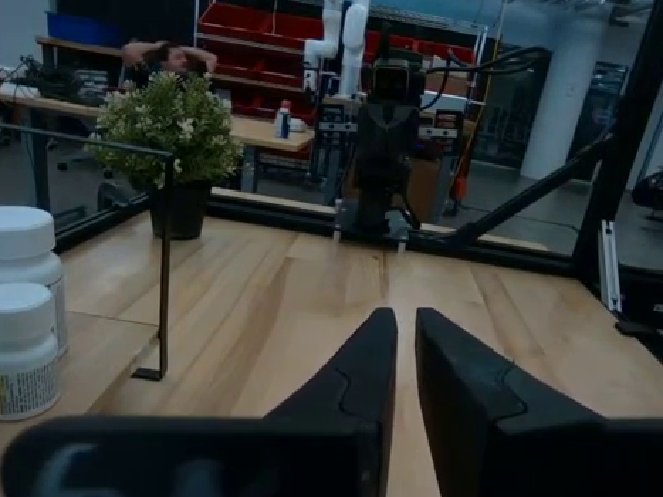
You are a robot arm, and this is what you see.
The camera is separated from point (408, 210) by 0.80 m.
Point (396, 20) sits 4.80 m from the camera.
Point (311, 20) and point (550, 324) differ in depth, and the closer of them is point (550, 324).
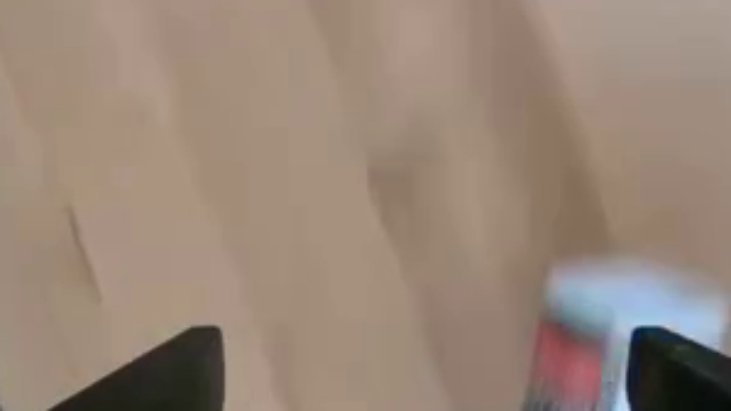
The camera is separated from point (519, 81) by 0.18 m.
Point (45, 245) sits 0.24 m from the camera.
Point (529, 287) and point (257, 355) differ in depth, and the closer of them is point (529, 287).
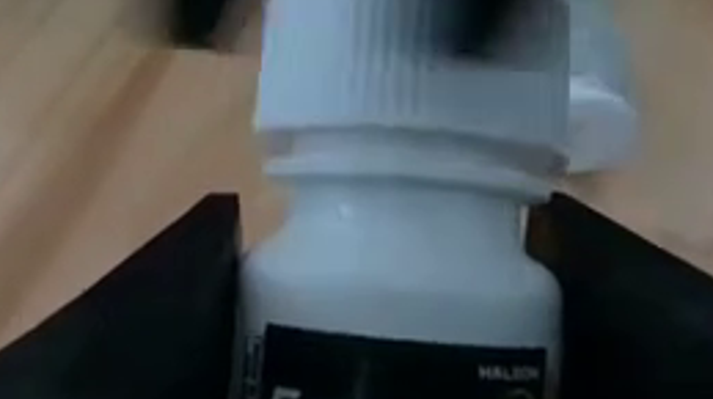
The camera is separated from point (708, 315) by 0.08 m.
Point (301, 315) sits 0.08 m from the camera.
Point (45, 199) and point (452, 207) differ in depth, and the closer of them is point (452, 207).
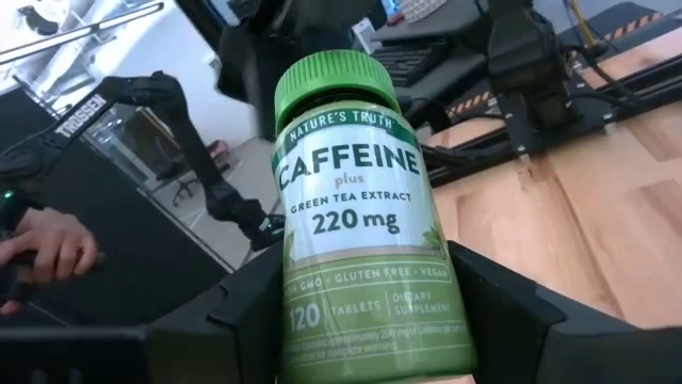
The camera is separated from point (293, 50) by 0.19 m.
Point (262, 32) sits 0.19 m from the camera.
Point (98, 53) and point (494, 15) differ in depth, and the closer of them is point (494, 15).
